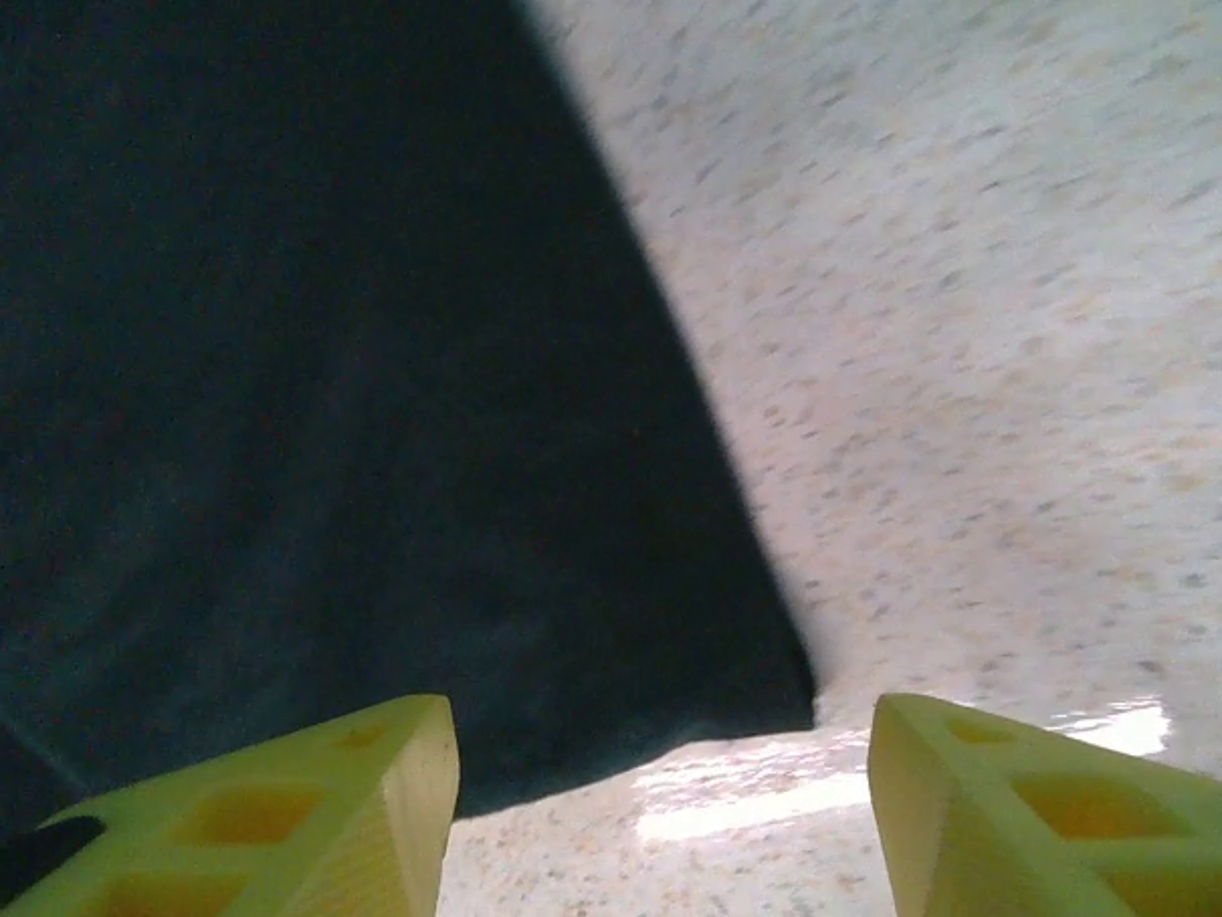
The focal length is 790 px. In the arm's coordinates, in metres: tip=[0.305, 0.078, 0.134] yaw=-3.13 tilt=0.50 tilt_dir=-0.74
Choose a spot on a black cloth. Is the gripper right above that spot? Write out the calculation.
Black cloth: pixel (356, 431)
Going straight down, the gripper lands at: (835, 518)
Error right in the image ~ -0.154 m
Error up in the image ~ 0.019 m
Image right, in the arm's axes = (cos(yaw), sin(yaw)) = (cos(-3.13), sin(-3.13)) = (-1.000, -0.012)
Image up, in the arm's axes = (-sin(yaw), cos(yaw)) = (0.012, -1.000)
Move = error right * image right + error up * image up = -0.154 * (-1.000, -0.012) + 0.019 * (0.012, -1.000) = (0.154, -0.017) m
Target = tip + move = (0.305, 0.078) + (0.154, -0.017) = (0.459, 0.061) m
Distance to move = sqrt(0.154**2 + (-0.017)**2) = 0.155 m
Lined up (within 0.02 m)? 0.155 >= 0.02, so no
